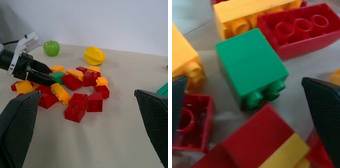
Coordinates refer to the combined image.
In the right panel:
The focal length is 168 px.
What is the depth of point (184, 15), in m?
0.161
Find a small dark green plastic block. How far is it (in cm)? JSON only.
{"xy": [250, 67], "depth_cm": 9.9}
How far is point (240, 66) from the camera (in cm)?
10.0
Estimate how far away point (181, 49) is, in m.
0.108
